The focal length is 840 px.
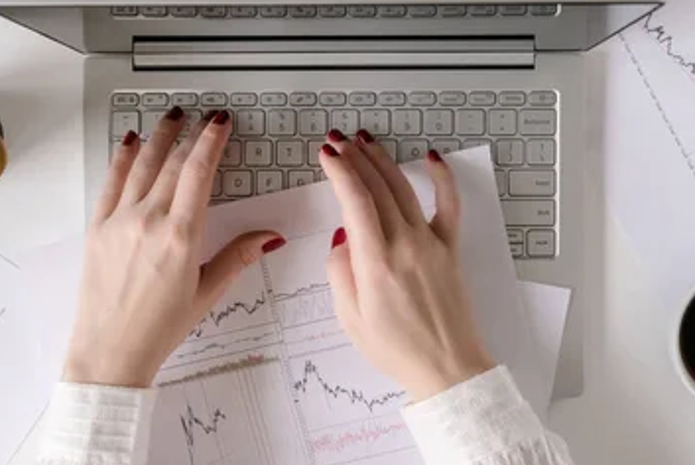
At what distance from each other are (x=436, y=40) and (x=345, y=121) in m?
0.10

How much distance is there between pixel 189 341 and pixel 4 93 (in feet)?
0.89

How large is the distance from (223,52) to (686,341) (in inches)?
17.6

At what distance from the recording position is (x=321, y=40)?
2.29 ft

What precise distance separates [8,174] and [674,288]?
1.91 feet

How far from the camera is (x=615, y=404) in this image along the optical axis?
28.3 inches

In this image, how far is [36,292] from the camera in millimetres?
709

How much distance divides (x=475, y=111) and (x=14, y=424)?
476 mm

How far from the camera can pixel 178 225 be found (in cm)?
68

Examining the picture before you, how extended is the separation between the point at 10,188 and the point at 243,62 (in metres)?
0.23

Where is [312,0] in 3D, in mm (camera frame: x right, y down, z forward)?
(-25, -163, 594)

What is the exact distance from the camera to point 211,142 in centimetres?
68

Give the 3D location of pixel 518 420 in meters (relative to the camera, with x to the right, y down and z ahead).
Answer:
(0.13, 0.14, 0.64)

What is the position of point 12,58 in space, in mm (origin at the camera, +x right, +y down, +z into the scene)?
(-292, -152, 723)

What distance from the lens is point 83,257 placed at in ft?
2.32

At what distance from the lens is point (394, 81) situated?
2.32 ft

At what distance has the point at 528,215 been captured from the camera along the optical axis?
2.34 feet

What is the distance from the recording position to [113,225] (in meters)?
0.69
